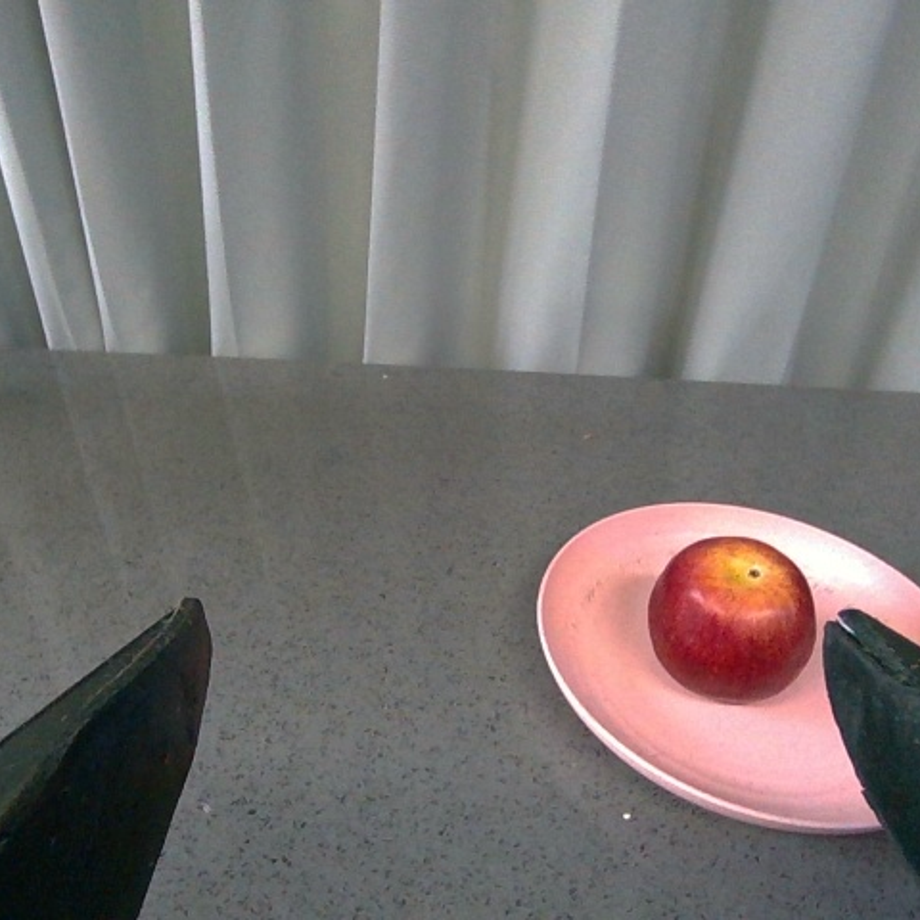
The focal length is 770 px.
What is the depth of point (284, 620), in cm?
44.1
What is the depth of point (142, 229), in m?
0.70
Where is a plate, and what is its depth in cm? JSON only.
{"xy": [740, 775], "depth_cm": 35.0}
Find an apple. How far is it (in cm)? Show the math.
Position in the image: (733, 608)
Edge pixels: (648, 620), (815, 620)
Size in the image = 815 - 648 = 167 px
True size ~ 7.8 cm
Depth = focal length * true size / size in the image = 770 * 7.8 / 167 = 36.0 cm
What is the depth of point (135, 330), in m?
0.76
